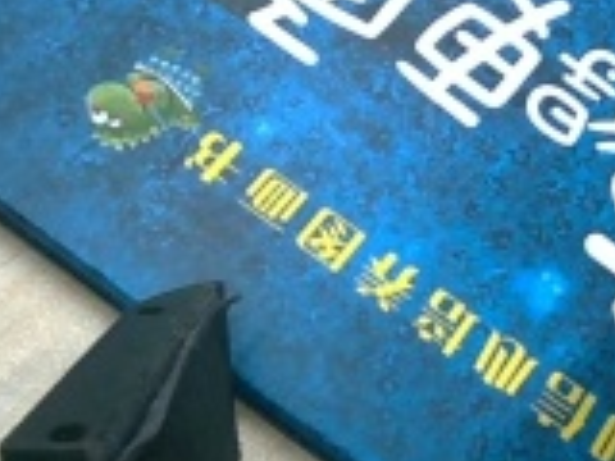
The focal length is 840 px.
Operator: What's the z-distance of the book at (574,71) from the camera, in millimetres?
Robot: approximately 117 millimeters
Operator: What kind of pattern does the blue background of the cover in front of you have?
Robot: Mottled, with lighter and darker patches
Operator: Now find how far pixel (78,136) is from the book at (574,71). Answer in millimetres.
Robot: approximately 67 millimeters
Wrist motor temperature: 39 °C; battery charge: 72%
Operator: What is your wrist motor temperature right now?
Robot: 39 °C
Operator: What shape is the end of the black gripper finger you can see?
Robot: It tapers to a narrow, pointed tip.
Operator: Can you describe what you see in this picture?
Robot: A blue cover with yellow and white Chinese characters and a small green cartoon creature lies on a light surface, with a dark gripper finger in front of it.
